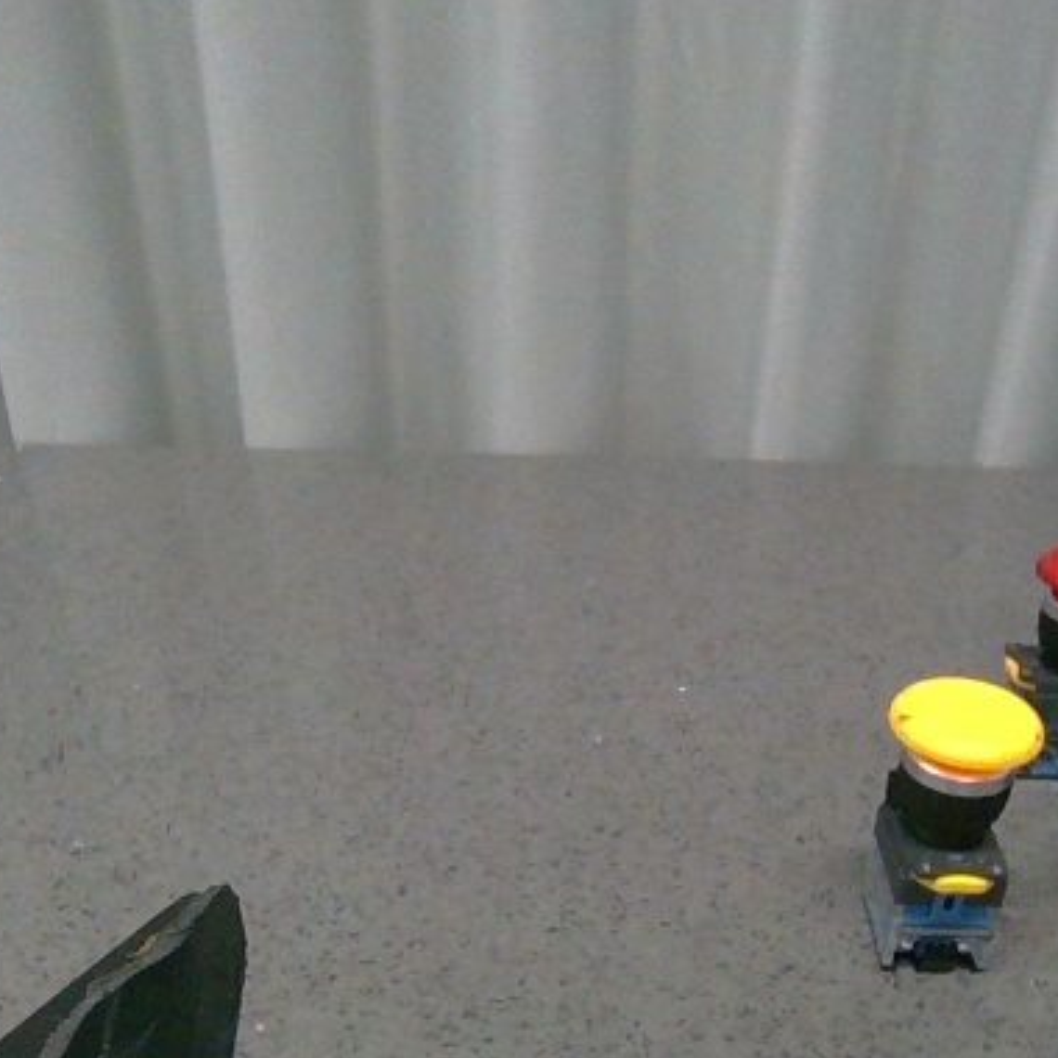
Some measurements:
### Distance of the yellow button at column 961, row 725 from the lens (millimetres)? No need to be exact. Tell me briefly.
Maybe 278mm.

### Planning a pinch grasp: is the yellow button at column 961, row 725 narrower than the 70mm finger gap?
yes

